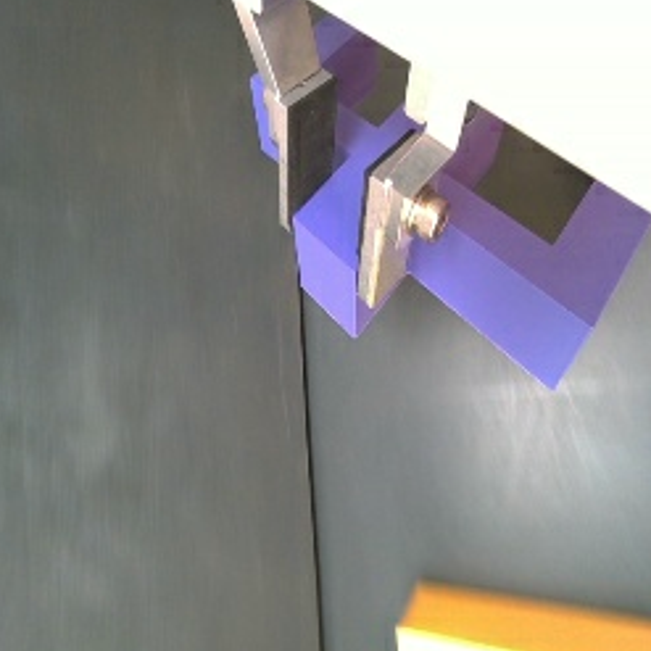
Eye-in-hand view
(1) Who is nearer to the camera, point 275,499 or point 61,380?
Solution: point 61,380
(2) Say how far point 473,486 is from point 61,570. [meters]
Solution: about 0.258 metres
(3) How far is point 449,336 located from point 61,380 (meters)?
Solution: about 0.247 metres
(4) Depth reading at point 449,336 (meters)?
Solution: about 0.277 metres
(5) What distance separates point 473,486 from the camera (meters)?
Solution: about 0.270 metres
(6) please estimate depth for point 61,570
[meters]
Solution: about 0.241 metres
